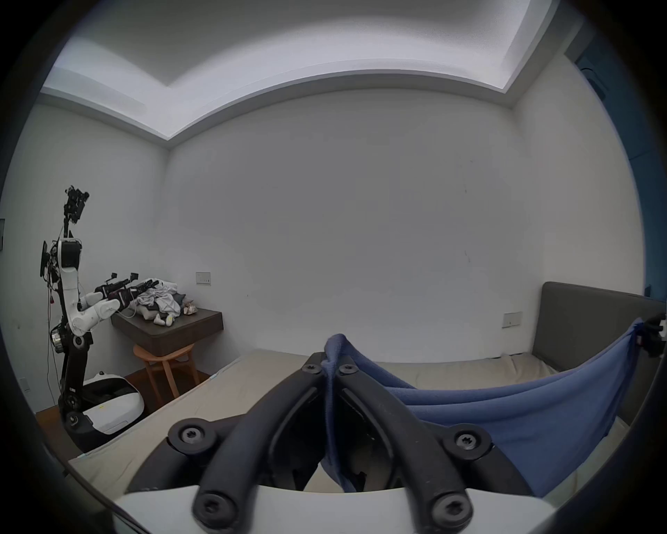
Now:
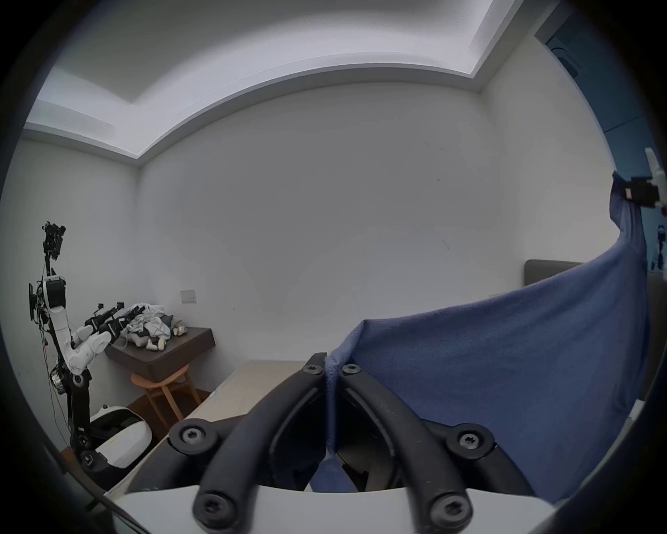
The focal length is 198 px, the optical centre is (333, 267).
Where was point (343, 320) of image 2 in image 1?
[355, 319]
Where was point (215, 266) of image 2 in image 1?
[234, 251]
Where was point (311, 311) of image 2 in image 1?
[325, 306]
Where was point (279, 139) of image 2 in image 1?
[311, 134]
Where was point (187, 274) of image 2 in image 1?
[205, 256]
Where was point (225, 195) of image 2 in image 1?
[253, 183]
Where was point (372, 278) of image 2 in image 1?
[390, 280]
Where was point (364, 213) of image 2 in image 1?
[389, 215]
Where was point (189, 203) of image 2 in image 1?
[215, 186]
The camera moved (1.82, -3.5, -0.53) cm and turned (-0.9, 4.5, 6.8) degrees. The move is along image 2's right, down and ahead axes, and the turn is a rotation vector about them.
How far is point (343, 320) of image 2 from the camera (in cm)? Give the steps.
In image 1: (355, 319)
Lens distortion: small
Without the rotation = (355, 319) rotated by (0.9, -4.5, -6.8) degrees = (345, 313)
Parallax in y = 313 - 320 = -7 px, too small to triangulate
Depth by eye ≈ 111.0 cm
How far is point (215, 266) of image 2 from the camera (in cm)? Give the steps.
In image 1: (234, 251)
Lens distortion: too large to triangulate
Depth by eye ≈ 117.7 cm
